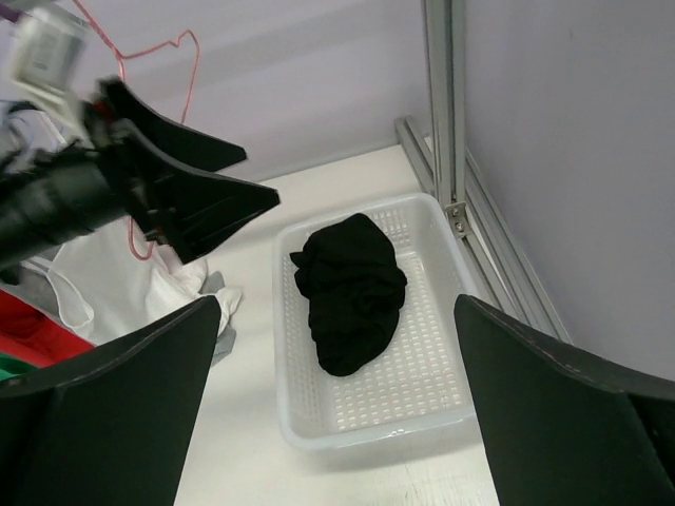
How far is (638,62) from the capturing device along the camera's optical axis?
332 millimetres

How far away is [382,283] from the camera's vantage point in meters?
0.58

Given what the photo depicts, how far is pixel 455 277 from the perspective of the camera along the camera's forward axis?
554 millimetres

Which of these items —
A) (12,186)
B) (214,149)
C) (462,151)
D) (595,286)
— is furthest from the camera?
(462,151)

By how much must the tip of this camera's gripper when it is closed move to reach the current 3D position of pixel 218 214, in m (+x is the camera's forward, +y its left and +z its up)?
(0.141, 0.083, 0.049)

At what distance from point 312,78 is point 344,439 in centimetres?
66.1

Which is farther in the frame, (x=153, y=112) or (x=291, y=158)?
(x=291, y=158)

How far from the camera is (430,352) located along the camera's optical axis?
584mm

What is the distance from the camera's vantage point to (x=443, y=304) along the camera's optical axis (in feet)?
2.01

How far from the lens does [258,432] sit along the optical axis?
22.58 inches

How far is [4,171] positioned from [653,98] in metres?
0.47

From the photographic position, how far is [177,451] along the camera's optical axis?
0.11 m

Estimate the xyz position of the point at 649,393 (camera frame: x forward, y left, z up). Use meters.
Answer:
(0.063, -0.048, -0.021)

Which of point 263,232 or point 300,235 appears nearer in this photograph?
point 300,235

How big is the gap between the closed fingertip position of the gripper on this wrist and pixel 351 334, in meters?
0.43

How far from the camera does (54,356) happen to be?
62.7 centimetres

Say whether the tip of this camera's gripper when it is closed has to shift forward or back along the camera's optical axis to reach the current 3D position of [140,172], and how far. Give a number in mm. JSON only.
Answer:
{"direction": "forward", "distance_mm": 97}

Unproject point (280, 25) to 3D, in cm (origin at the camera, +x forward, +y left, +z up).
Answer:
(72.9, 10.5, 41.6)

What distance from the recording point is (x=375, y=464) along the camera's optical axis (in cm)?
51.4

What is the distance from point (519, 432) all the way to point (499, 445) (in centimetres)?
1.6

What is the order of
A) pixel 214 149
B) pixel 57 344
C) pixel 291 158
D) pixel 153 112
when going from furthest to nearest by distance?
pixel 291 158 → pixel 57 344 → pixel 214 149 → pixel 153 112

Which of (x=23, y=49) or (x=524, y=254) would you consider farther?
(x=524, y=254)

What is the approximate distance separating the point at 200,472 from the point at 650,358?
21.96 inches

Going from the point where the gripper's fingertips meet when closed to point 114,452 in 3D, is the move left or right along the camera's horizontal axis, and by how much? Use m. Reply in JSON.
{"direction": "left", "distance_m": 0.045}

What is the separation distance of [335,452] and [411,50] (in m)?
0.72

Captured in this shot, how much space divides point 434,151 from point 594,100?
0.729 ft

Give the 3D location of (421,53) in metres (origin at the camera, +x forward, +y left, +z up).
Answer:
(0.792, -0.160, 0.398)
